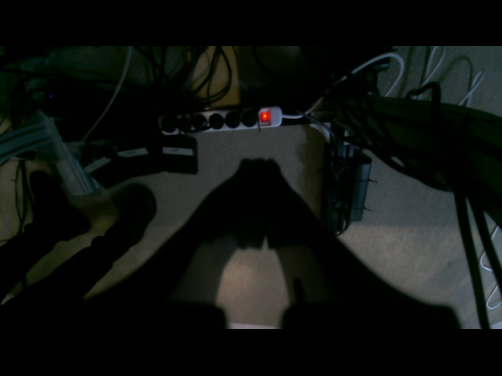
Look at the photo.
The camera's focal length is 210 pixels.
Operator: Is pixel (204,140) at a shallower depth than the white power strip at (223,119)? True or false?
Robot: False
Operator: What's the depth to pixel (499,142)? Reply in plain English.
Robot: It's about 15.4 cm away.
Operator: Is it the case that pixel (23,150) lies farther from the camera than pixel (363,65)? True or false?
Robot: True
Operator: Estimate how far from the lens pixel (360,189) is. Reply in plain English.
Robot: Approximately 61.7 cm.
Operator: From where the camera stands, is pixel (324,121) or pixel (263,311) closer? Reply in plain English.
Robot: Pixel (324,121) is closer to the camera.
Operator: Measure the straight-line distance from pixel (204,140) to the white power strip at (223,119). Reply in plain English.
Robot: Looks like 16.8 cm.
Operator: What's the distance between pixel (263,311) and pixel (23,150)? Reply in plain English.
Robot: It comes to 102.7 cm.
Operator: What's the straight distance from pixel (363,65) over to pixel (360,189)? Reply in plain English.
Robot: Around 32.1 cm, point to point.
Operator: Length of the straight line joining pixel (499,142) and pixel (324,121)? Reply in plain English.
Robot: That's roughly 41.0 cm.
